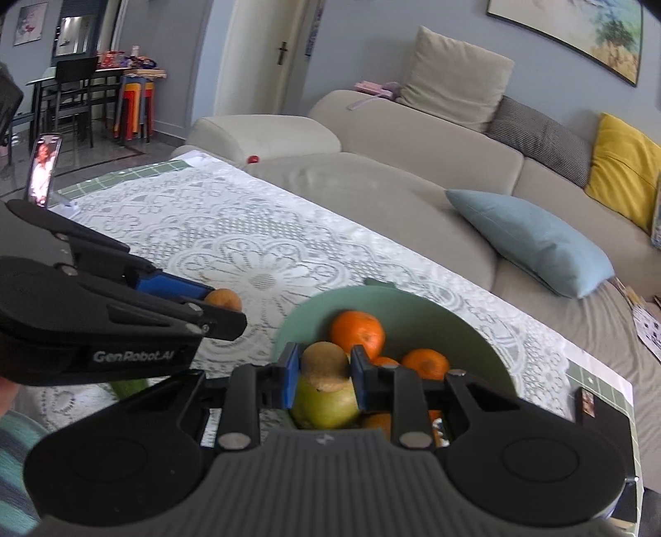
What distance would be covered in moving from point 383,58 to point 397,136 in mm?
491

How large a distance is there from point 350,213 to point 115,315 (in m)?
0.591

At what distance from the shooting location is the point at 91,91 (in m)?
1.919

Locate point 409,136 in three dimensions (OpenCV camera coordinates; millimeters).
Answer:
(346, -592, 1163)

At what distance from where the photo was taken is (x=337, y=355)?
0.138 m

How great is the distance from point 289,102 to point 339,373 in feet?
10.338

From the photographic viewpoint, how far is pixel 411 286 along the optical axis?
0.455m

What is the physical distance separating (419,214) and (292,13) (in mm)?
2858

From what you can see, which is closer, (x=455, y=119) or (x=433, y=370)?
(x=433, y=370)

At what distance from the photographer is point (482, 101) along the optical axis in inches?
40.43

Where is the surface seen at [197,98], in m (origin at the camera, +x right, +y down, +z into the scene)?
(-1.004, -1.401, 1.967)

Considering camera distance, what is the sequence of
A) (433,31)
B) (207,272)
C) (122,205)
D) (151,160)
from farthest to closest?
(151,160), (433,31), (122,205), (207,272)

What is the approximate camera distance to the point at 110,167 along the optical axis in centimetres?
176.8

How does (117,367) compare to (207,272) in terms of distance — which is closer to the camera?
(117,367)

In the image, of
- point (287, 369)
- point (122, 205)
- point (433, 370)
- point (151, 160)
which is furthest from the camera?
point (151, 160)

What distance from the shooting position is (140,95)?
75.40 inches

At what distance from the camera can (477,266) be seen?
1.999 ft

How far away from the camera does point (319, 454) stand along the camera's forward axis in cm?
5.0

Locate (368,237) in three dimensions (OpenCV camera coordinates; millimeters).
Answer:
(77, -74, 561)

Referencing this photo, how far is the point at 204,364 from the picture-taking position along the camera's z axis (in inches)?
10.39

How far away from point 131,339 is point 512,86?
1.524m

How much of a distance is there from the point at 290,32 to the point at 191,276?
3.086m

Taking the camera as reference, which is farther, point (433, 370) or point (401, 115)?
point (401, 115)
